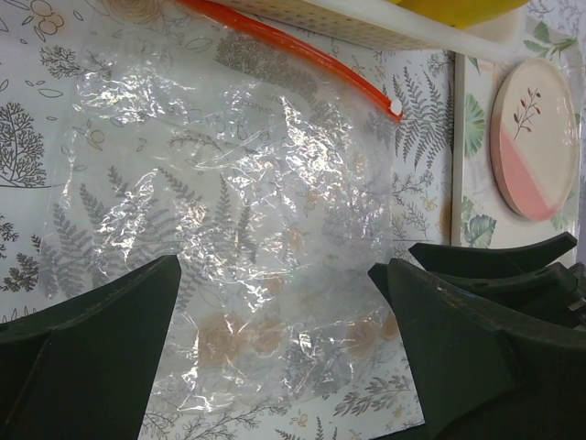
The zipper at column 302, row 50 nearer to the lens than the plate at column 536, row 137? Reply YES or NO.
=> YES
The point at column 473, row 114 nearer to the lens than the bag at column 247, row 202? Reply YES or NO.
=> NO
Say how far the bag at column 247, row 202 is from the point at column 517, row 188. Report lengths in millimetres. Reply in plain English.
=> The 3D distance between the bag at column 247, row 202 and the point at column 517, row 188 comes to 366 mm.
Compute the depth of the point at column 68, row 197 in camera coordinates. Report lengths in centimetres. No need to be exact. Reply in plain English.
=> Measured from the camera, the point at column 68, row 197 is 21 cm away.
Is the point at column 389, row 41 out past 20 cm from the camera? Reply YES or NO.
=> YES
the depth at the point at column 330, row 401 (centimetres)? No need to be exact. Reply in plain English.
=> In this image, the depth of the point at column 330, row 401 is roughly 33 cm.
